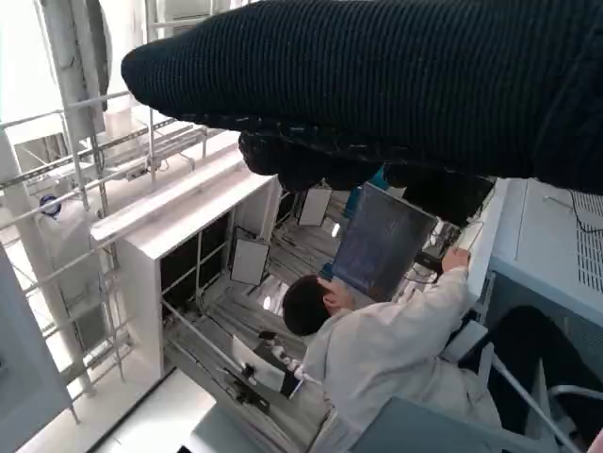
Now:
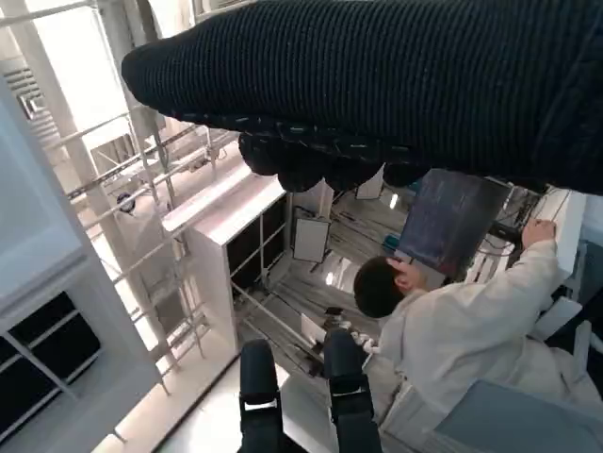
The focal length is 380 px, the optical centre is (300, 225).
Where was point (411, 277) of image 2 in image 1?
[339, 297]
